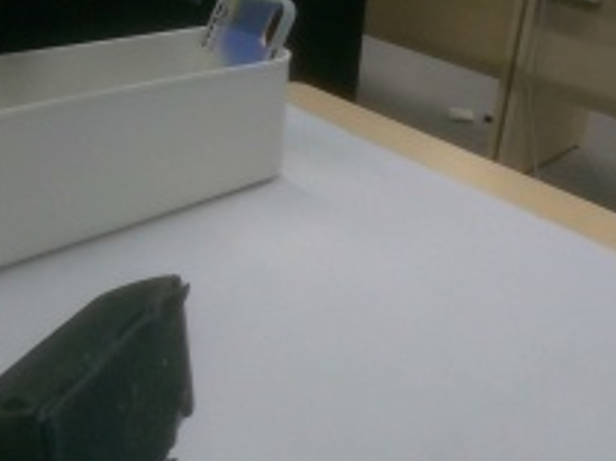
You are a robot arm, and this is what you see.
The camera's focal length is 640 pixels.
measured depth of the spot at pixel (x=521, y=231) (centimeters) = 43.9
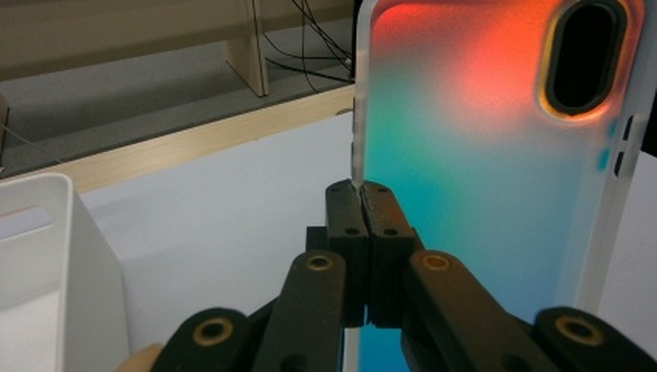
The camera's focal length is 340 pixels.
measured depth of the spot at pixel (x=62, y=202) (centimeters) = 23.3
